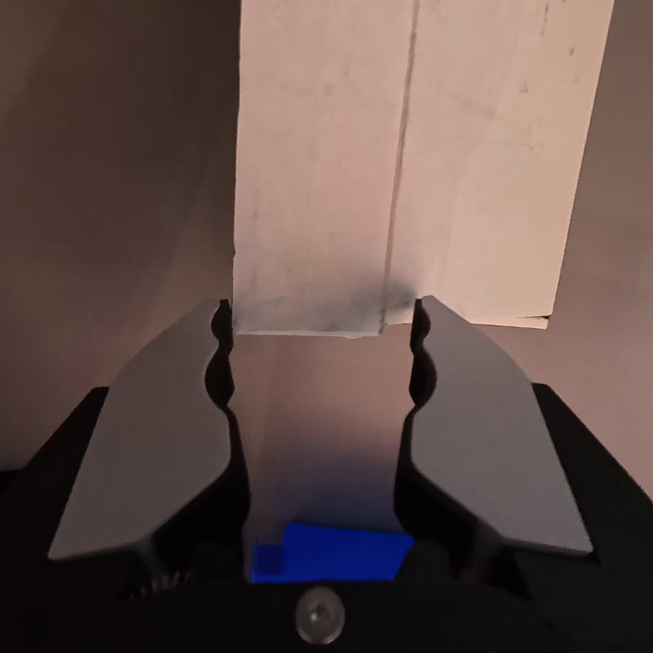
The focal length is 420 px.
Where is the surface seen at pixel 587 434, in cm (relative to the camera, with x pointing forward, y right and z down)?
(8.0, 5.0, 2.0)

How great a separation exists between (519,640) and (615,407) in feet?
0.912

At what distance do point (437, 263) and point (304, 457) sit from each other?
166 mm

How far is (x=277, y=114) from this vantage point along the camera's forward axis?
0.390 feet

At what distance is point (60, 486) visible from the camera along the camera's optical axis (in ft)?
0.230

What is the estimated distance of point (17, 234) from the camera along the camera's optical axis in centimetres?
22.3

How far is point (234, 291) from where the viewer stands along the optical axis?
128 millimetres

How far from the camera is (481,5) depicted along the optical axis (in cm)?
13.2

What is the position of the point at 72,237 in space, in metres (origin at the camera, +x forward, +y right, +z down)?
(0.226, -0.139, -0.049)

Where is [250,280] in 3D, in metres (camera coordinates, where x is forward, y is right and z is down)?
(0.128, -0.024, -0.014)

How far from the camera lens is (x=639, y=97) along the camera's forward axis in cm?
22.9

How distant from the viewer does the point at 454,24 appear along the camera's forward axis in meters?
0.129

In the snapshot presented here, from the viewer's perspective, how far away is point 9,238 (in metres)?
0.223

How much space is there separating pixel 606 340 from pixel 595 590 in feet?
0.814

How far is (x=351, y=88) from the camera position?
0.401 ft

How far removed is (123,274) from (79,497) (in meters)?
0.188
